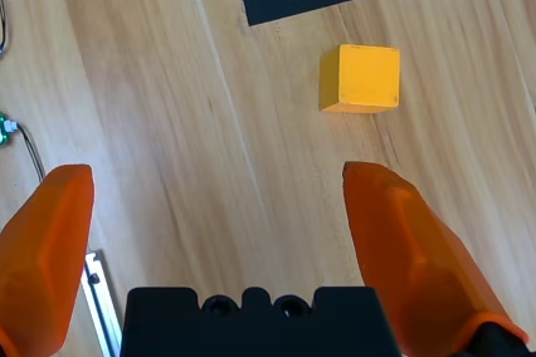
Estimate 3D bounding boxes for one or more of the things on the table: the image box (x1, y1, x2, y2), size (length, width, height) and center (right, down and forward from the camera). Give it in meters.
1. yellow cube: [320, 44, 400, 113]; [0.045, 0.042, 0.039]; [0.058, -0.063, 0.341] m

